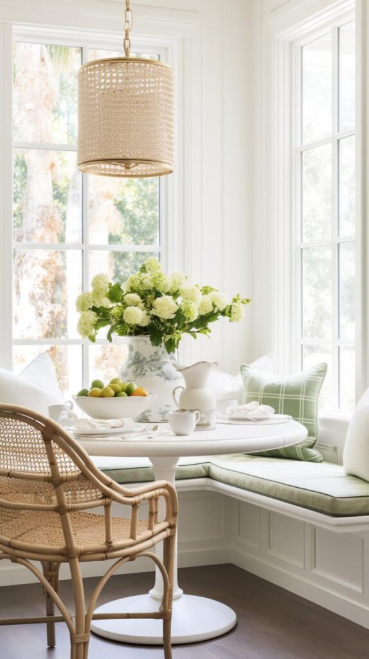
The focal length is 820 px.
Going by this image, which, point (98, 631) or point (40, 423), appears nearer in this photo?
point (40, 423)

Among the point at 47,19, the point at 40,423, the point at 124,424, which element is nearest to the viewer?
the point at 40,423

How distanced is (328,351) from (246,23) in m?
1.90

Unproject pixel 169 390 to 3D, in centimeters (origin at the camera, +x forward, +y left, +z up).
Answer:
(291, 5, -22)

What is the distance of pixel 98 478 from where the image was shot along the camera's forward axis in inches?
82.3

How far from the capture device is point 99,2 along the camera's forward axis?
423cm

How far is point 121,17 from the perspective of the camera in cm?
427

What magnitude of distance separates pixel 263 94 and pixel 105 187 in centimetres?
98

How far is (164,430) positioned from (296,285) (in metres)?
1.85

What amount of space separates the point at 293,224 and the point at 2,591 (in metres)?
2.29

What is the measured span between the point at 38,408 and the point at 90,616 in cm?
169

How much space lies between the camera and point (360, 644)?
283 centimetres

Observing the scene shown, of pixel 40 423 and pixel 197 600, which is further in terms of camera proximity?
pixel 197 600

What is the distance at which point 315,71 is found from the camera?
4.14 m

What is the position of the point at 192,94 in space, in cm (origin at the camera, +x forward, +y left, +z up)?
(441, -4, 127)

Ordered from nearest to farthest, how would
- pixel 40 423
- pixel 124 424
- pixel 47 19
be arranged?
pixel 40 423
pixel 124 424
pixel 47 19

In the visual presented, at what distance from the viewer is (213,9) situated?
4469mm

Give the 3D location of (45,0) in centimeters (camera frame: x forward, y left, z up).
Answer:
(414, 70, 167)

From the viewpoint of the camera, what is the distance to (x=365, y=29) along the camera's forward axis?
3539 millimetres

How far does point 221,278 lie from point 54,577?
7.24 feet

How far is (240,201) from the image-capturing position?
4516 mm

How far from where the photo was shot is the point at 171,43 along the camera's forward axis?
4.43 metres

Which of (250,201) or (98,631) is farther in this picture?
(250,201)
